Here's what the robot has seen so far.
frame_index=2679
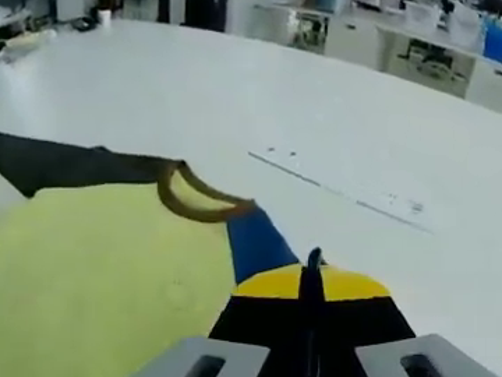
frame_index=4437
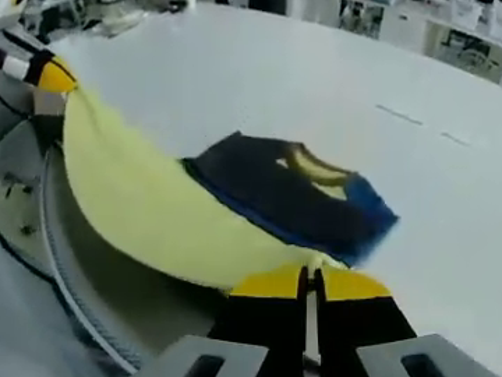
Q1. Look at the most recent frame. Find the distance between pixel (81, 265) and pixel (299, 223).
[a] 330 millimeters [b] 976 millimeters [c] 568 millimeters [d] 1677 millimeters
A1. a

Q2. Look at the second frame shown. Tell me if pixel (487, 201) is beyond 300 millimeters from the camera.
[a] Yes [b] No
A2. a

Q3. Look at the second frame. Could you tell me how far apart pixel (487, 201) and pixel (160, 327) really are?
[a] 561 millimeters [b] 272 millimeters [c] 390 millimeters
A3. a

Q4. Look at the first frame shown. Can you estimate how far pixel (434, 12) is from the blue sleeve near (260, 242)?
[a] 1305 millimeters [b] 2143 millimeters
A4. b

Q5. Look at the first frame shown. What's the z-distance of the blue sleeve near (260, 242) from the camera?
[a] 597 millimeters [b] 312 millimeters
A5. b

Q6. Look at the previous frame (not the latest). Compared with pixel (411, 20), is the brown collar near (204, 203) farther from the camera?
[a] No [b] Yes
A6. a

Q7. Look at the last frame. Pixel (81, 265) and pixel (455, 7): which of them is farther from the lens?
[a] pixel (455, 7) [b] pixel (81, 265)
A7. a

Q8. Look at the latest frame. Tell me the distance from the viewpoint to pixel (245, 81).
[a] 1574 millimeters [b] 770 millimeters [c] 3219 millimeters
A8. b

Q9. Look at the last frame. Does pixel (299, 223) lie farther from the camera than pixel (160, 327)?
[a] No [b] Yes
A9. b

